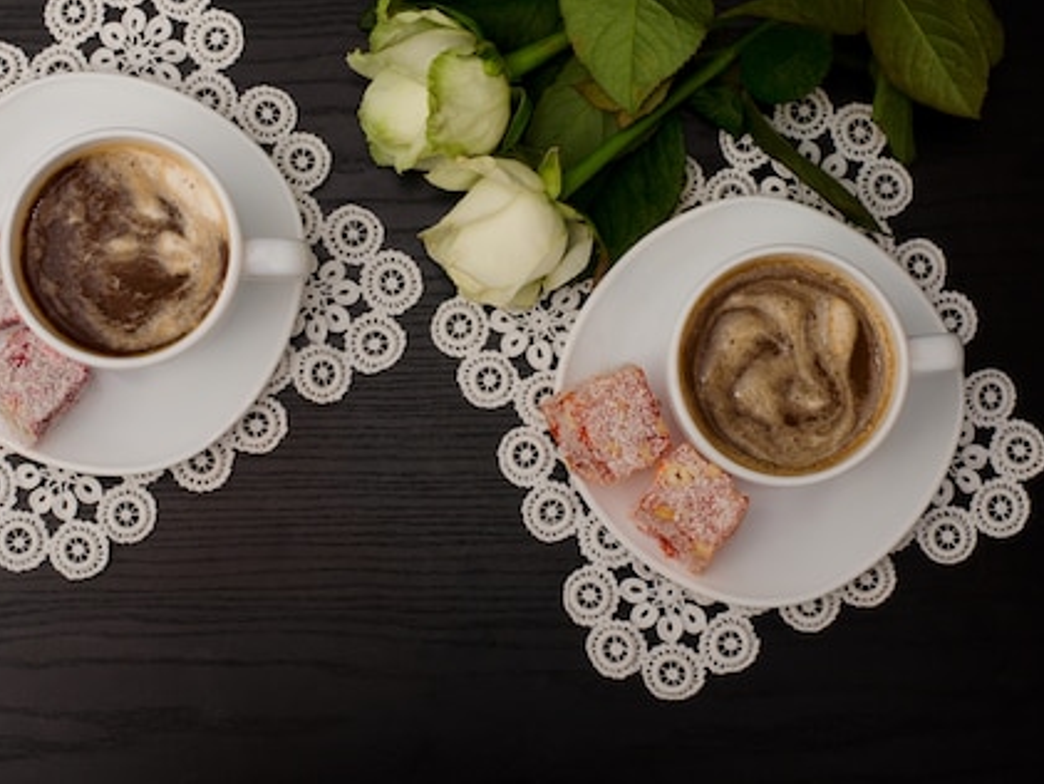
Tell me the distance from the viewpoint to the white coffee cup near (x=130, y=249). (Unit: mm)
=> ~789 millimeters.
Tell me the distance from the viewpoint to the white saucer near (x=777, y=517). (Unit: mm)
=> ~809 millimeters.
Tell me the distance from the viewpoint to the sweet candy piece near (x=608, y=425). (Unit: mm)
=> ~778 millimeters.
